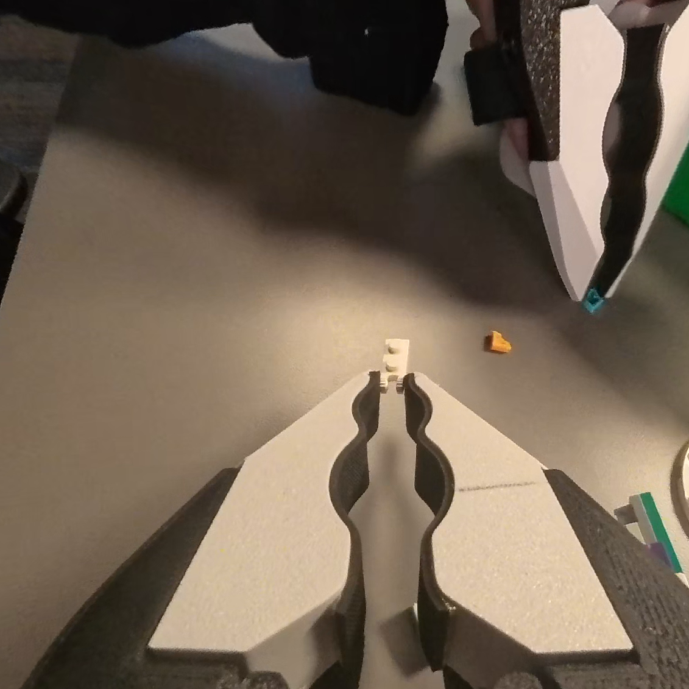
* **lens-to-pixel [243, 83] distance:** 31 cm
* **lens-to-pixel [2, 455] distance:** 17 cm
* **lens-to-pixel [153, 216] distance:** 24 cm
* **lens-to-pixel [502, 317] distance:** 21 cm
